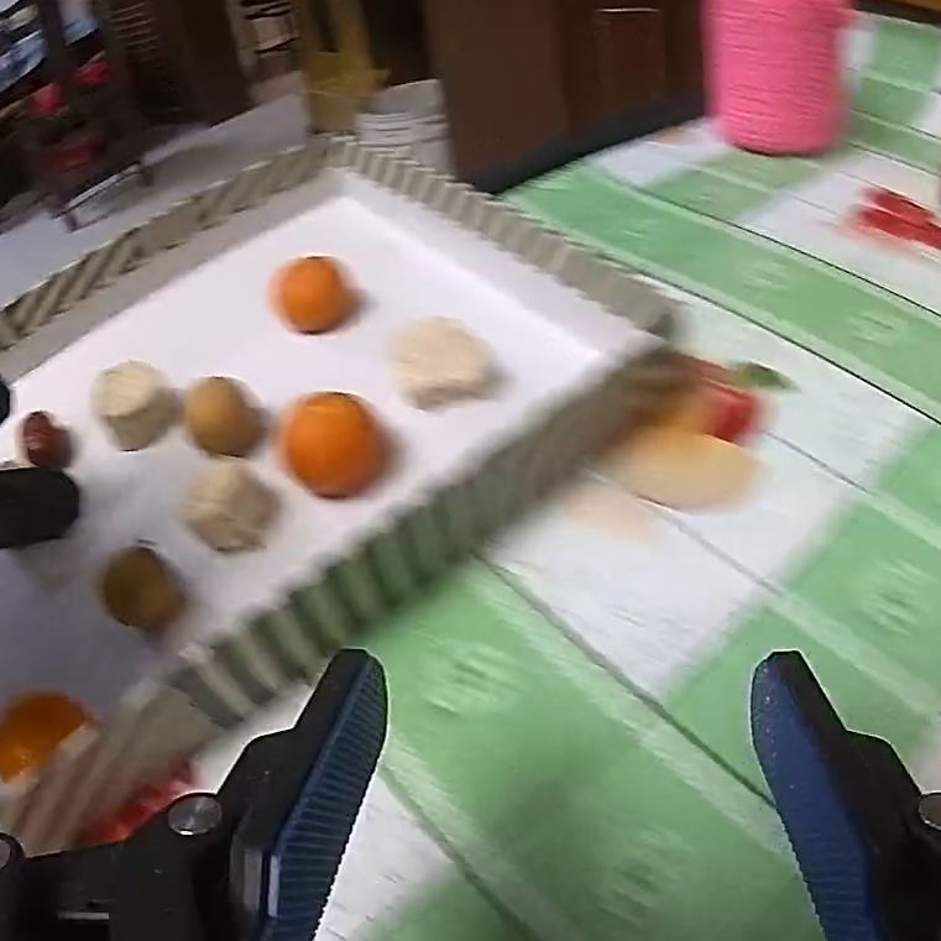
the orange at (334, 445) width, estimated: 3.2 centimetres
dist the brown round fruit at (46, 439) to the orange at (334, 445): 13.0 centimetres
